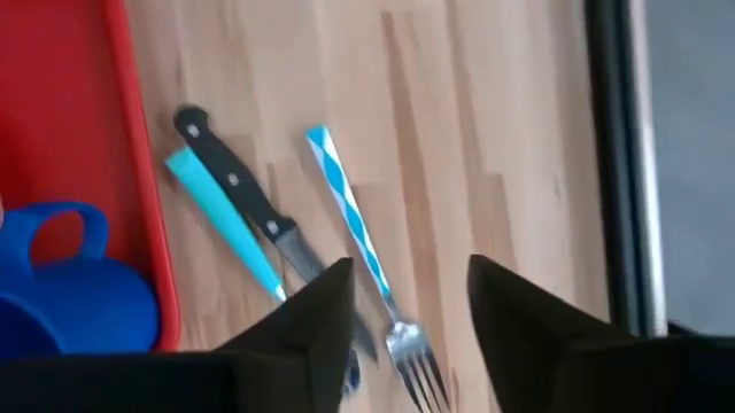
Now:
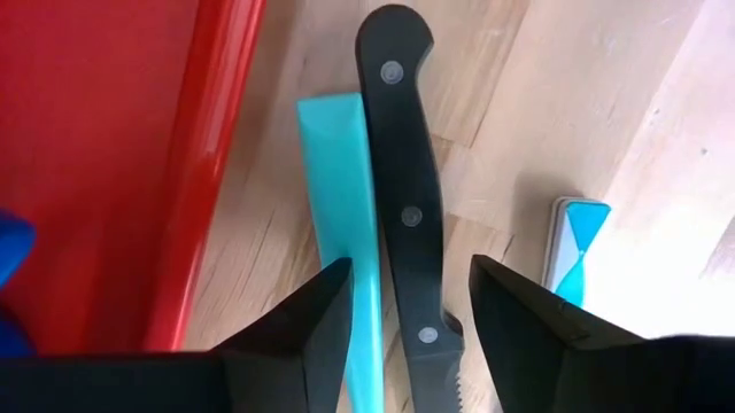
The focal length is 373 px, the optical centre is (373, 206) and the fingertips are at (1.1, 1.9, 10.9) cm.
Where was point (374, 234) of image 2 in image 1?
[227, 200]
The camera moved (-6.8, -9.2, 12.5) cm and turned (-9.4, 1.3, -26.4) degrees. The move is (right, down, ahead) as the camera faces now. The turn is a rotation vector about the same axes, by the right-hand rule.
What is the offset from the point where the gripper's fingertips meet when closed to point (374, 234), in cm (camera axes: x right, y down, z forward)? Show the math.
Match in image 1: (227, 200)
Lens distortion: small
Without the rotation = (227, 200) rotated by (9.4, -1.3, 26.4) degrees = (246, 70)
Shift in y = 70 - 234 = -164 px
Pixels from centre = 70 - 206 = -136 px
Depth = (focal length * move down - pixels from centre * move ahead) / shift = (373 * (-9.2) - (-136) * 12.5) / (-164) = (-3431.6 - (-1700)) / (-164) = -1731.6 / (-164) = 10.6 cm
Right of the camera = (x - centre x) * depth / focal length = (374 - 373) * 10.6 / 373 = 0.0 cm
Down from the camera = (y - centre y) * depth / focal length = (234 - 206) * 10.6 / 373 = 0.8 cm
Offset = (right, down, depth) - fingertips = (0.0, 0.8, 10.6) - (1.1, 1.9, 10.9) = (-1.1, -1.1, -0.3) cm
Is that point where the fingertips would close? maybe
